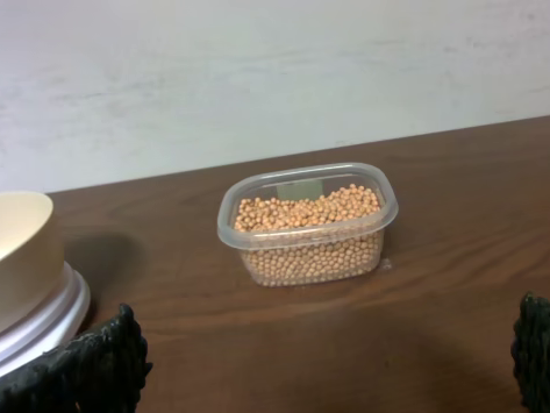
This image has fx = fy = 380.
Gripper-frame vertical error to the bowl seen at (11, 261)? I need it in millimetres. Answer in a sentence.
The up/down offset of the bowl seen at (11, 261) from the tool axis, in the tool frame, is 75 mm down.

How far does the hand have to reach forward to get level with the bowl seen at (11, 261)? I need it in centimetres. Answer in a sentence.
Along the tool axis, the bowl seen at (11, 261) sits beyond the tool tip by 15.3 cm.

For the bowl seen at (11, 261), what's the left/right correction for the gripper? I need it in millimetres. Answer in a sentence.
The left-right offset of the bowl seen at (11, 261) with respect to the end effector is 222 mm to the left.

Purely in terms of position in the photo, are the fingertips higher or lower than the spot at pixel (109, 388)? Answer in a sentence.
In the photo, the fingertips appear higher than the spot at pixel (109, 388).

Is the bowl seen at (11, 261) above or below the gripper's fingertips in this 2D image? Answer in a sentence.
The bowl seen at (11, 261) appears above the gripper's fingertips in the 2D image.

